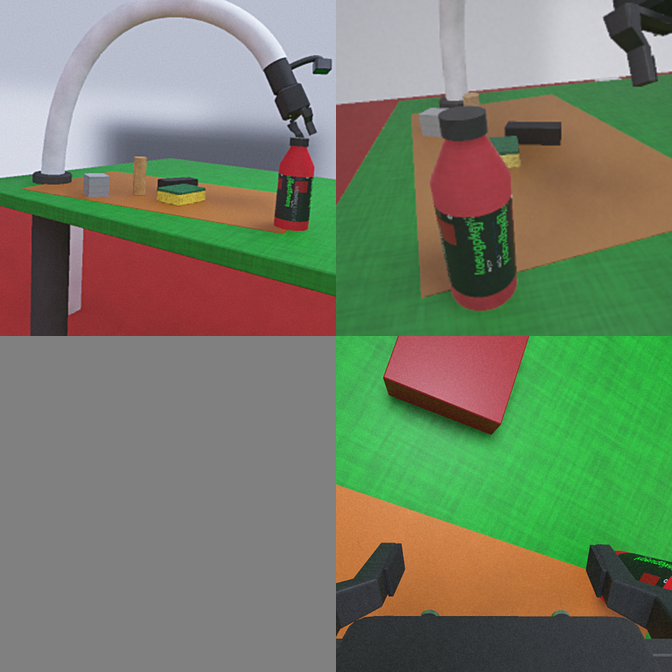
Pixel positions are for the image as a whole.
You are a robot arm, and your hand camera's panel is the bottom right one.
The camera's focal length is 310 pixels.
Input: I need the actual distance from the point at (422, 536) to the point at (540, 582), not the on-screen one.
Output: about 0.118 meters
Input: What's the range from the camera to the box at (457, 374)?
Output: about 0.235 meters
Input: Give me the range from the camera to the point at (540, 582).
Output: about 0.290 meters
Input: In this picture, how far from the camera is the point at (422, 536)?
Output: about 0.264 meters
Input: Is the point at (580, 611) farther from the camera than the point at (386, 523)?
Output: yes
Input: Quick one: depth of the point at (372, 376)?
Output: about 0.256 meters
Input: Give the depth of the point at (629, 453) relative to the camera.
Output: about 0.316 meters
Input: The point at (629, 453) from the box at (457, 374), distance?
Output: about 0.190 meters
